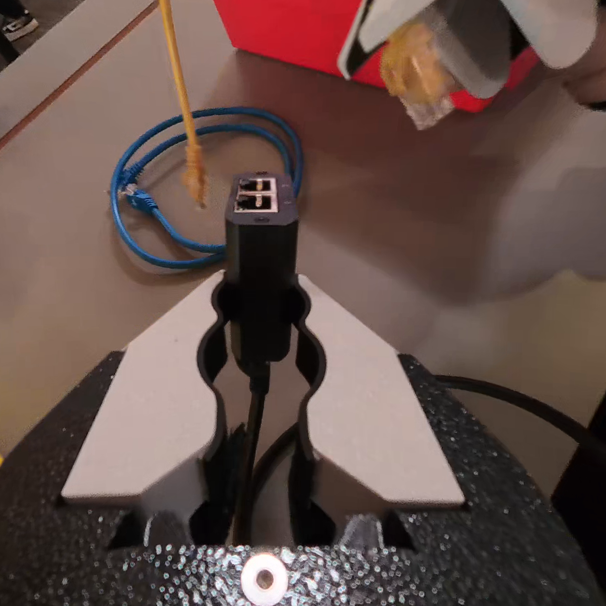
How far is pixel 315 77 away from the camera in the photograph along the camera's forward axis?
0.352m

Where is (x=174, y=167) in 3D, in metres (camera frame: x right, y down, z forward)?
(-0.117, -0.121, 0.333)

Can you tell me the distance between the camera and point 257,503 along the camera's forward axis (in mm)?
191

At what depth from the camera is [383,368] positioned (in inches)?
3.64

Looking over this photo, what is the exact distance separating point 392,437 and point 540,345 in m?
0.166

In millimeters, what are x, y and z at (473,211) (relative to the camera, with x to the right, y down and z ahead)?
(103, -56, 253)

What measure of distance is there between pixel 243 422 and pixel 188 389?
0.141m

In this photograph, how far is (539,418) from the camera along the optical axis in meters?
0.190

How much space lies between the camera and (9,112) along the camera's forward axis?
0.448 meters

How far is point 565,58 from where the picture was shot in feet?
0.441

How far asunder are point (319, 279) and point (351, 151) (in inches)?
4.49

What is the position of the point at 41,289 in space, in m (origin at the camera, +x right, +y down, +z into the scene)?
(-0.218, -0.012, 0.293)

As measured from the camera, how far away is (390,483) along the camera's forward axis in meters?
0.067

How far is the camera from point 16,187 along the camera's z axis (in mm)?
369

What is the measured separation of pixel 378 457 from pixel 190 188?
286 millimetres

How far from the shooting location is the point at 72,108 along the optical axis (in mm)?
420
